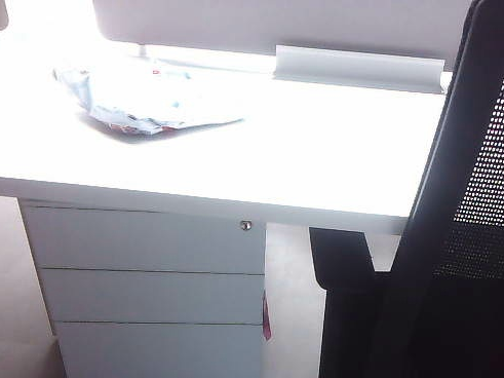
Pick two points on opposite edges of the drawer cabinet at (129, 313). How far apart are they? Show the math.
Physical size ≈ 39.9 cm
Edges: (49, 312), (261, 317)
Size in pixels = √((261 - 49)² + (317 - 312)²) = 212 px
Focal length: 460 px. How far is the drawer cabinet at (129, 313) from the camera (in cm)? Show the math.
Distance = focal length × physical size / size in pixels = 460 × 39.9 / 212 = 86.6 cm
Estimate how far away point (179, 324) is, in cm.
89.6
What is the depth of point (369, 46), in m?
1.027
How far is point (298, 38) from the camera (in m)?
1.025
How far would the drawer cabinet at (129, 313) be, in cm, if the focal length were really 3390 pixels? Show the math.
Distance = focal length × physical size / size in pixels = 3390 × 39.9 / 212 = 638.0 cm
